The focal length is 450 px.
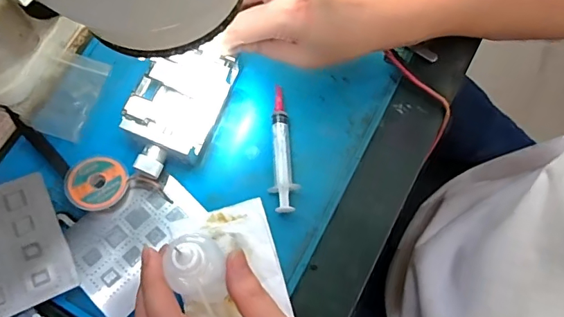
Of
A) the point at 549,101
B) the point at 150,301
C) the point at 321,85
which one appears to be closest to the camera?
the point at 150,301

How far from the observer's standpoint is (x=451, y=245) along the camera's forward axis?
40.8cm

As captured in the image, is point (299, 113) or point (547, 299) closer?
point (547, 299)

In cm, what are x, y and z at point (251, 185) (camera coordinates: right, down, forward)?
(-2.4, 2.1, 35.4)

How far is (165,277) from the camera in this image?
25.8cm

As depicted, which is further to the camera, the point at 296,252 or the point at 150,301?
the point at 296,252

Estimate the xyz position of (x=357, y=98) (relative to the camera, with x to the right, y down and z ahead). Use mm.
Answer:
(63, -50, 377)

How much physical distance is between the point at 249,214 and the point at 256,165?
0.132 ft

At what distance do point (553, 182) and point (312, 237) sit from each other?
18.3cm

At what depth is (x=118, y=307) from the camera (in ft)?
1.036

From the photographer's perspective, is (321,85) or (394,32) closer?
(394,32)

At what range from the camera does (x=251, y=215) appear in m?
0.345

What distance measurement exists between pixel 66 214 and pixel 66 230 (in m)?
0.013

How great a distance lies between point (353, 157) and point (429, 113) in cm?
7.4

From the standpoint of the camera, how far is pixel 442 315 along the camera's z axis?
0.378 metres

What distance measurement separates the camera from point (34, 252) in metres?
0.327

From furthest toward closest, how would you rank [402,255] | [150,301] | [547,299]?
[402,255], [547,299], [150,301]

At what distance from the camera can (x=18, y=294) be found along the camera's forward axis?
31.2 centimetres

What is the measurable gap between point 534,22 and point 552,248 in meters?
0.174

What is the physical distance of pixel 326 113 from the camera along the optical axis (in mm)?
372

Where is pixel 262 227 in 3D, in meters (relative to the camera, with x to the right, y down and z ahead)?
(-0.015, 0.052, 0.343)

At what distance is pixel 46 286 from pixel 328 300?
20.1 cm

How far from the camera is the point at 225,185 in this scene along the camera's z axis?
1.160ft
